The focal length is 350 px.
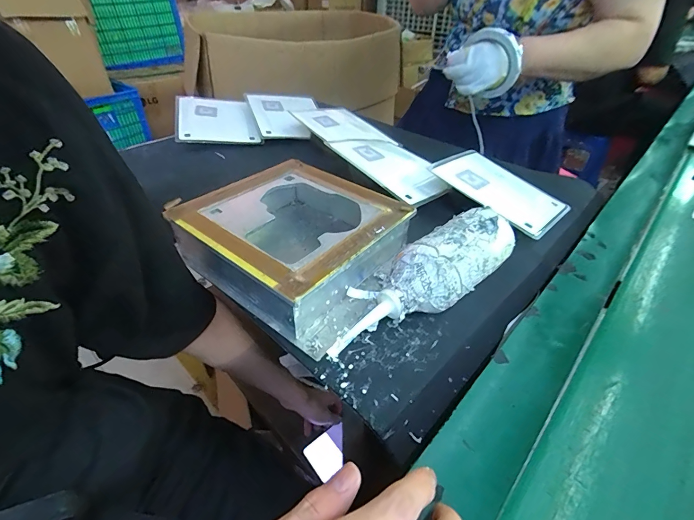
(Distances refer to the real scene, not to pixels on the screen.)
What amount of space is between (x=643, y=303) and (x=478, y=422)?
23.3cm

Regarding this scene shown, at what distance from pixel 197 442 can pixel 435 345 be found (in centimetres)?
28.5

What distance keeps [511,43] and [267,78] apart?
1.839 feet

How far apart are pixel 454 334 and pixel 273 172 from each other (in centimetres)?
31.5

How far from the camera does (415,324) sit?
35.1cm

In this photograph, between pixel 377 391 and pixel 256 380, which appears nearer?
pixel 377 391

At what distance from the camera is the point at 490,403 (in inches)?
10.46

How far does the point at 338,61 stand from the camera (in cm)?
85.8

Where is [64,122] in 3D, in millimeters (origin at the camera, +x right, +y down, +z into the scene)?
(-163, -80, 201)

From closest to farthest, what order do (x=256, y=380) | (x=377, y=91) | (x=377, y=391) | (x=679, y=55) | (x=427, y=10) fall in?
(x=377, y=391)
(x=256, y=380)
(x=427, y=10)
(x=377, y=91)
(x=679, y=55)

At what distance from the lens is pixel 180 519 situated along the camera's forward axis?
0.33m

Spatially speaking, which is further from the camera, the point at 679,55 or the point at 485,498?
the point at 679,55

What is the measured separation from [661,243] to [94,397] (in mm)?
651

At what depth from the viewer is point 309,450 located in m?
0.63

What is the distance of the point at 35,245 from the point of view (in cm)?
21.4

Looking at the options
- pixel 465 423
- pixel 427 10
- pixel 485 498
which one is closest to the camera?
pixel 485 498

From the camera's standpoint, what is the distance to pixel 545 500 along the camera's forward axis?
221mm

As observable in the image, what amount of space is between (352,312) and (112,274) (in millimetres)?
210

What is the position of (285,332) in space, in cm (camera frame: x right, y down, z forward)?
(-5.9, 7.0, 33.5)

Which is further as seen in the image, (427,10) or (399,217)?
(427,10)

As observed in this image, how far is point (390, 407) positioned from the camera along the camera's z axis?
0.29 meters

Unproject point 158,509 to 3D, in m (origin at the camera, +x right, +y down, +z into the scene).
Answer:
(-0.174, 0.230, 0.321)

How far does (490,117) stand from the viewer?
744 millimetres
